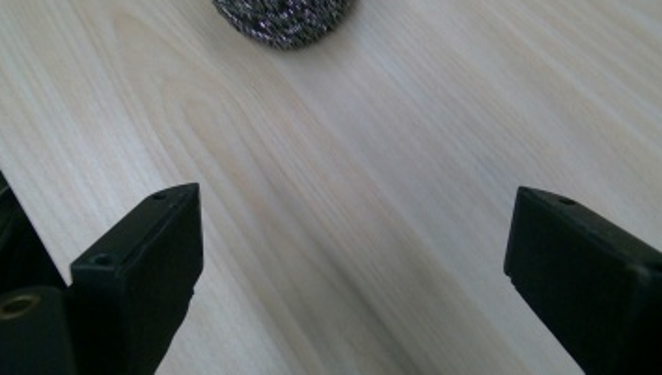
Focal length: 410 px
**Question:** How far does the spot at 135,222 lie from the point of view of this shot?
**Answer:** 75 mm

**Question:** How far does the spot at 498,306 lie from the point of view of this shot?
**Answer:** 135 mm

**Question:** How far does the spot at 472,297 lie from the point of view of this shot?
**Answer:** 136 mm

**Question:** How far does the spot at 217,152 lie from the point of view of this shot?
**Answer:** 147 mm

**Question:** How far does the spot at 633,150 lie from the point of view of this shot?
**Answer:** 144 mm

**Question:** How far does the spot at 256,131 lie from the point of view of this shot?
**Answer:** 148 mm

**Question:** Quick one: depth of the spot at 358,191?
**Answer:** 143 mm

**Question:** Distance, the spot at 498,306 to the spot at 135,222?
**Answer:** 114 mm

